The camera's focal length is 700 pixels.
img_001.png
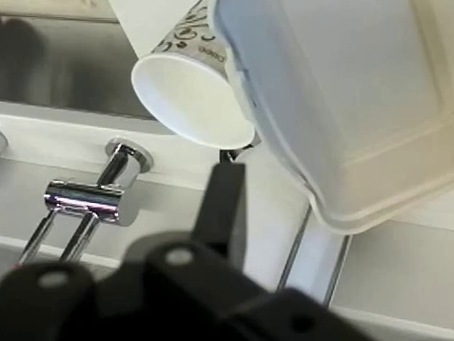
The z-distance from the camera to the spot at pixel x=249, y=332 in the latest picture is 0.09 m.
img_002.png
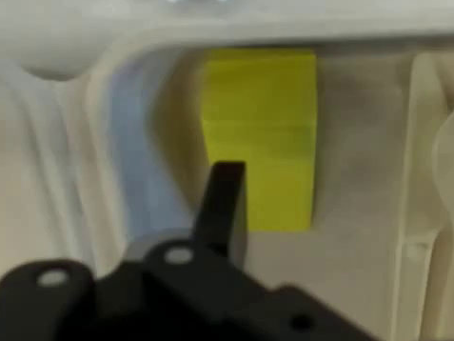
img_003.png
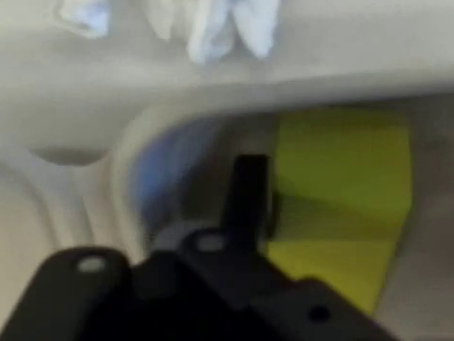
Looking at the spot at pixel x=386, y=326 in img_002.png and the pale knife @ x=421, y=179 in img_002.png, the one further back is the spot at pixel x=386, y=326 in img_002.png.
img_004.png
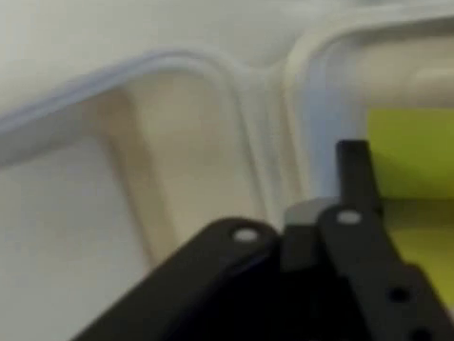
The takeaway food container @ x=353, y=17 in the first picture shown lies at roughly 0.42 m from the camera.
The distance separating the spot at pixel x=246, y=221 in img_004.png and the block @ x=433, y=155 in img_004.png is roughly 0.06 m.
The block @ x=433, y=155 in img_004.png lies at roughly 0.16 m from the camera.
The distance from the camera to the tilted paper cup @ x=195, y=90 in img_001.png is 0.44 m.
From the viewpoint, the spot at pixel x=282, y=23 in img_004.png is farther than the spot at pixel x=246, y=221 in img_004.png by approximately 0.10 m.
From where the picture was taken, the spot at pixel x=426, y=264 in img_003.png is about 0.18 m away.
